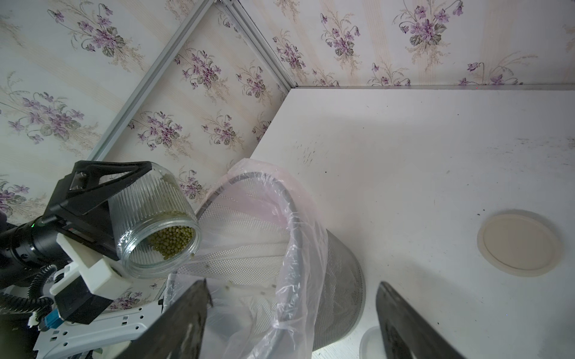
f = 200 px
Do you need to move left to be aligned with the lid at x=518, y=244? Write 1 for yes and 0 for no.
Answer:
0
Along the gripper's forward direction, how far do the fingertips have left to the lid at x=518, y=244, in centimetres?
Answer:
About 16.5 cm.
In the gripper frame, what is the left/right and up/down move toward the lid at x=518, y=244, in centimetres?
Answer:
33.6 cm to the right and 12.7 cm down.
